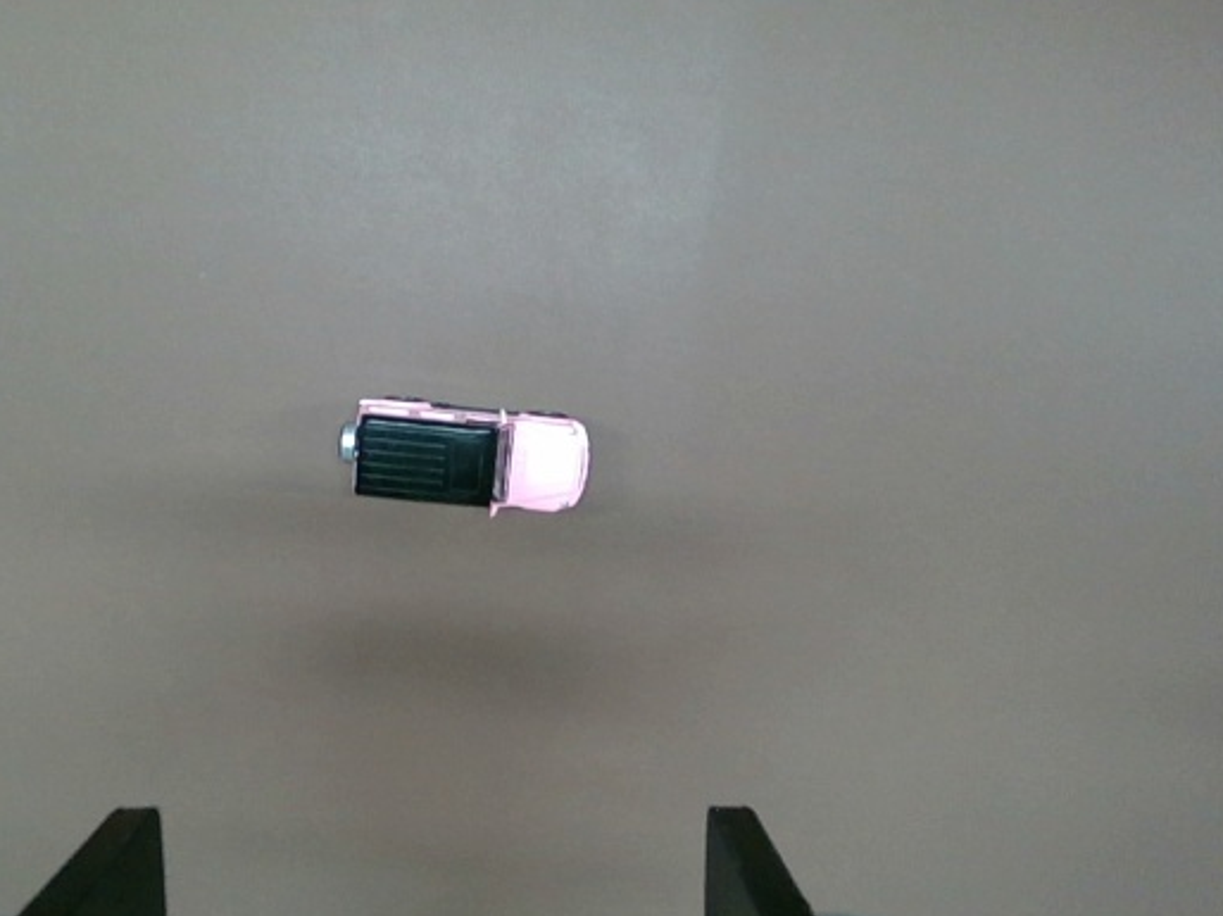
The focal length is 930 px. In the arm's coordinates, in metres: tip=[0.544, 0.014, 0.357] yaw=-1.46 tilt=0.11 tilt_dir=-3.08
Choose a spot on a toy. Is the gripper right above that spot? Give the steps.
Toy: at (462, 455)
Spot straight below the gripper: (478, 475)
Offset right in the picture ≈ -0.008 m
Offset up in the picture ≈ 0.010 m
Picture right, in the arm's axes = (cos(yaw), sin(yaw)) = (cos(-1.46), sin(-1.46)) = (0.111, -0.994)
Picture up, in the arm's axes = (-sin(yaw), cos(yaw)) = (0.994, 0.111)
Move = offset right × picture right + offset up × picture up = -0.008 × (0.111, -0.994) + 0.010 × (0.994, 0.111) = (0.009, 0.009) m
New position = tip + move = (0.544, 0.014) + (0.009, 0.009) = (0.553, 0.023) m
Length of the move = √(0.009² + 0.009²) = 0.013 m
Lined up (within 0.02 m)? 0.013 < 0.02, so yes
